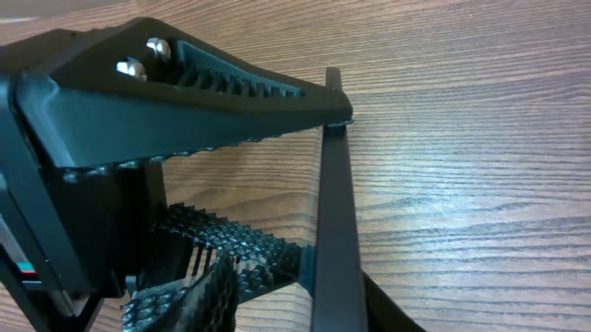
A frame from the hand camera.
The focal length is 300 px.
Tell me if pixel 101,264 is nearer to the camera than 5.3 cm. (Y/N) N
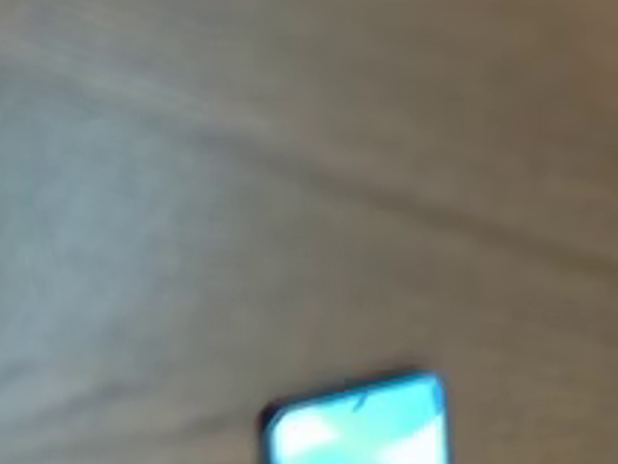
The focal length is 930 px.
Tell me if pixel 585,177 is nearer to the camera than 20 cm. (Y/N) N
